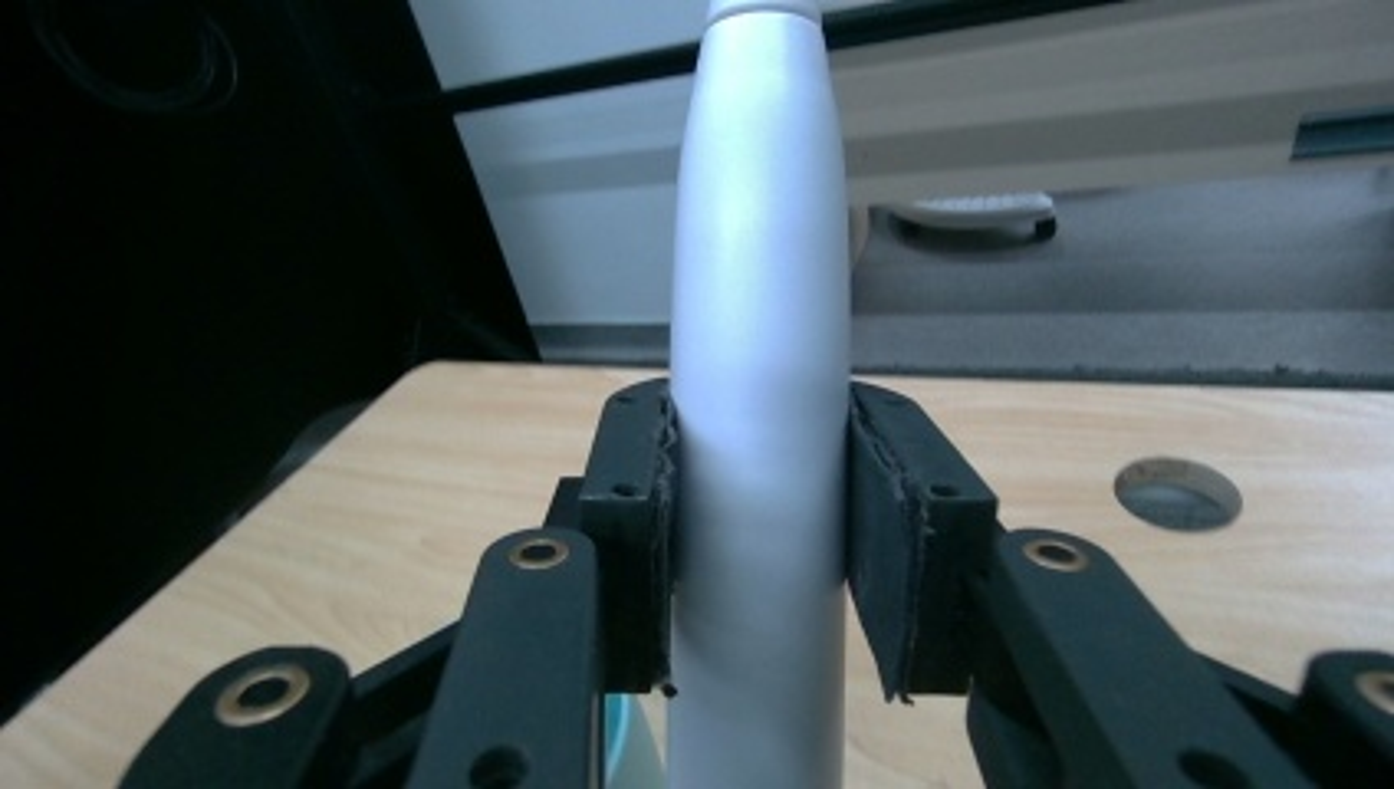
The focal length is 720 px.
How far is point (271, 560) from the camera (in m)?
0.44
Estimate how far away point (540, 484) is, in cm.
43.5
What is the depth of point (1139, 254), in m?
1.56
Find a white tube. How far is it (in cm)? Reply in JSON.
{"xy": [761, 307], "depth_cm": 9.2}
